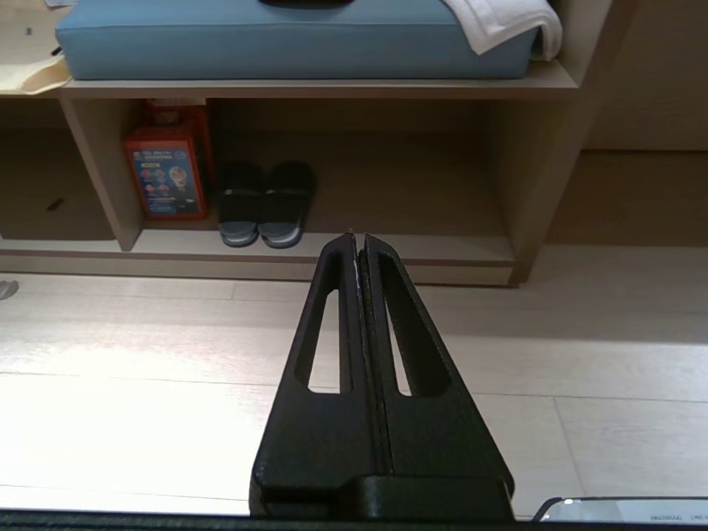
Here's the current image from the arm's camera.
What is the Euclidean distance between the surface at (x=124, y=178) and the floor at (x=63, y=384)? Answer: 0.408 metres.
How far is the surface at (x=513, y=21) located from the surface at (x=634, y=168)? Answer: 0.828 metres.
Give the depth of the floor at (x=63, y=384) relative to the camera. Answer: 0.817 metres.
Quick one: depth of the surface at (x=431, y=214)? Answer: 1.062 metres.
Camera distance of the surface at (x=141, y=245)? Answer: 0.975 metres.
